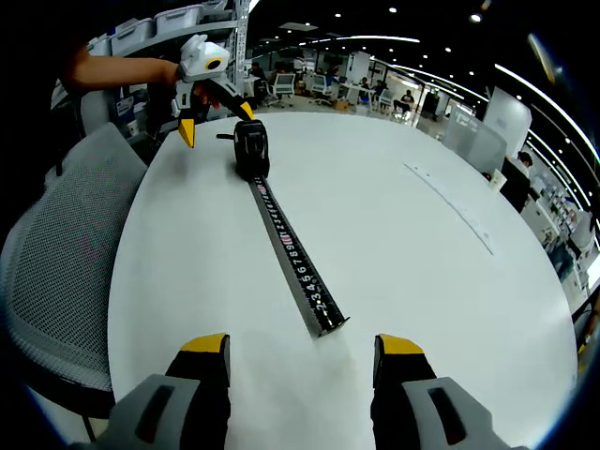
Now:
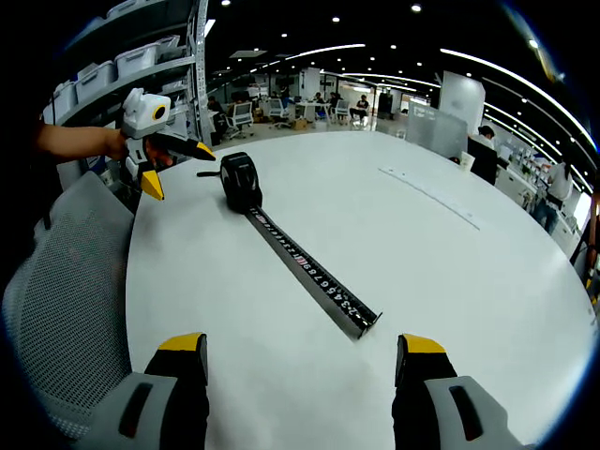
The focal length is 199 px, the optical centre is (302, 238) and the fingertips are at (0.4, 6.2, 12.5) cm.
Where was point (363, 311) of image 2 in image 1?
[331, 309]
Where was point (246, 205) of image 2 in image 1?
[251, 173]
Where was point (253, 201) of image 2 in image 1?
[259, 170]
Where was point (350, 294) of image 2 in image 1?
[324, 288]
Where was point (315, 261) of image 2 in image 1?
[300, 243]
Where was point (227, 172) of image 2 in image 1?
[238, 138]
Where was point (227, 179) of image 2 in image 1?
[237, 144]
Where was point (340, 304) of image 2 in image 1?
[310, 295]
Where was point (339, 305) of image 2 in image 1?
[309, 296]
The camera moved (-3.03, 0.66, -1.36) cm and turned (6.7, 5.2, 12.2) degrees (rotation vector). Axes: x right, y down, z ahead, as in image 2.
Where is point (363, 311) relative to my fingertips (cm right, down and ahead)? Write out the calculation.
In image 1: (331, 309)
Lens distortion: too large to triangulate
Depth ≈ 16.5 cm
Right of the camera ≈ 5.5 cm
Down from the camera ≈ 6.5 cm
Offset = (right, down, depth) − fingertips = (5.5, 6.5, 16.5) − (0.4, 6.2, 12.5) = (5.1, 0.3, 4.0) cm
Would closing now pinch that exact spot? no
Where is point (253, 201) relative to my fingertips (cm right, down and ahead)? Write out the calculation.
In image 1: (259, 170)
Lens distortion: small
Corrected for the turn = (259, 170) rotated by (-6.7, -5.2, -12.2) degrees = (230, 206)
Disparity in x = 230 − 253 = -23 px
Pixels from centre = 230 − 302 = -72 px
Depth = (focal length × move right − pixels from centre × move ahead) / disparity = (199 × (-3.03) − (-72) × (-1.36)) / (-23) = (-602.97 − 97.92) / (-23) = -700.89 / (-23) = 30.5 cm
Right of the camera ≈ -7.8 cm
Down from the camera ≈ -6.0 cm
Offset = (right, down, depth) − fingertips = (-7.8, -6.0, 30.5) − (0.4, 6.2, 12.5) = (-8.2, -12.2, 18.0) cm
Would closing now pinch that exact spot? no
